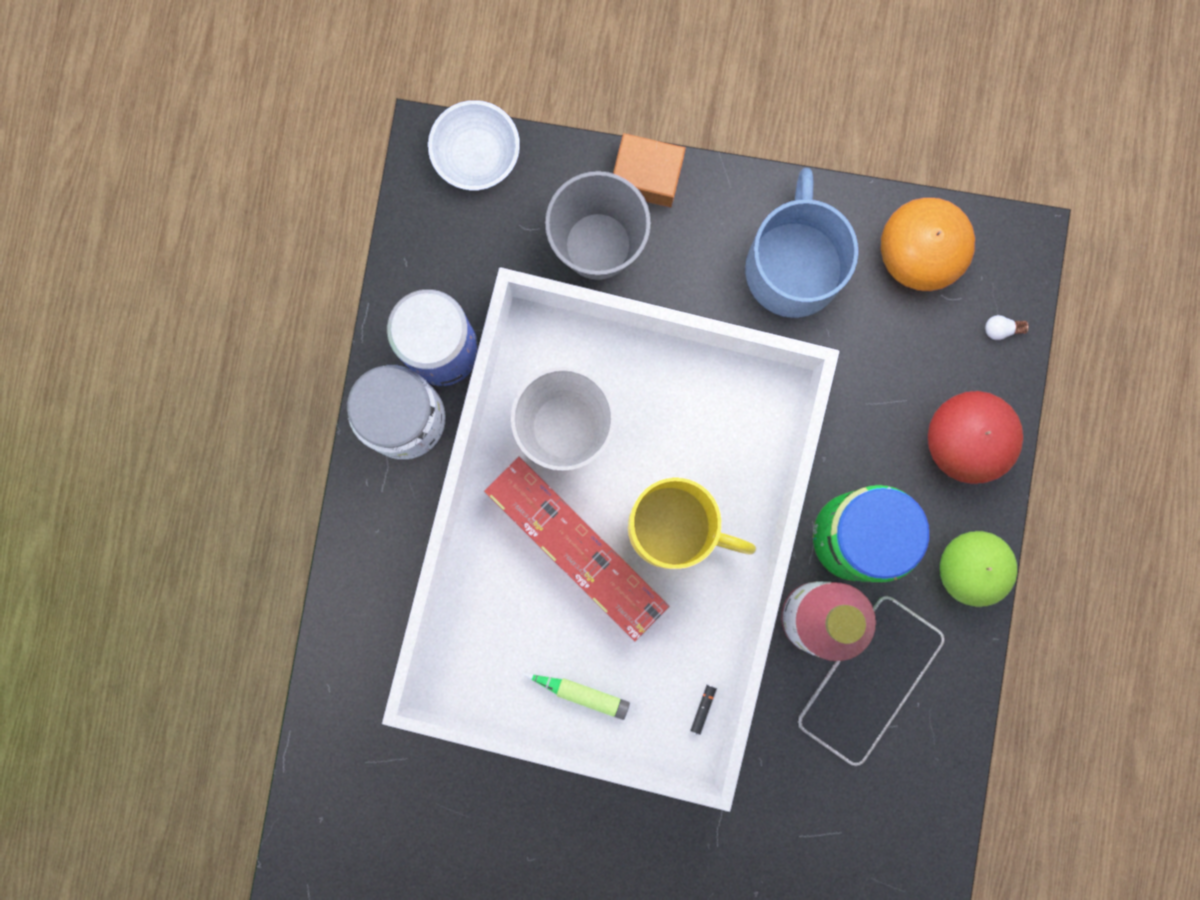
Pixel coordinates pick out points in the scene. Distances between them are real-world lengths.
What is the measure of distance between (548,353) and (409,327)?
163 mm

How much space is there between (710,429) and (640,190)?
223 mm

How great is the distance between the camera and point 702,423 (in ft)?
4.334

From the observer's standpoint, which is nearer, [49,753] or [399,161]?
[399,161]

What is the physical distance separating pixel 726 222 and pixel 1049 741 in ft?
3.499

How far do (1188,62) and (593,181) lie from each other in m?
1.258

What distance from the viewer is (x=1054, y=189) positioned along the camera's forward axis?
2.107 meters

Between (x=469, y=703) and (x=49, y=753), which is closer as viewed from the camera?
(x=469, y=703)

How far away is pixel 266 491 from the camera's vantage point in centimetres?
207.2

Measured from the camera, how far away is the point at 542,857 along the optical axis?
1.293m

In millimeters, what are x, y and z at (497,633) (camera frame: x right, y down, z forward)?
(-92, 164, 1306)

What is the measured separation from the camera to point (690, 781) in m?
1.275

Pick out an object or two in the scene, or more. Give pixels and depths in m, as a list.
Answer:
- bottle [828,620]: 1.149 m
- marker [583,695]: 1.284 m

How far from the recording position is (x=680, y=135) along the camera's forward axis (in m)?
2.113

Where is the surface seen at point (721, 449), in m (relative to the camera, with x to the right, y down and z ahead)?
(0.110, 0.000, 1.319)

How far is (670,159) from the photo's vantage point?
1.302 meters

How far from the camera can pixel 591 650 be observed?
1.305m
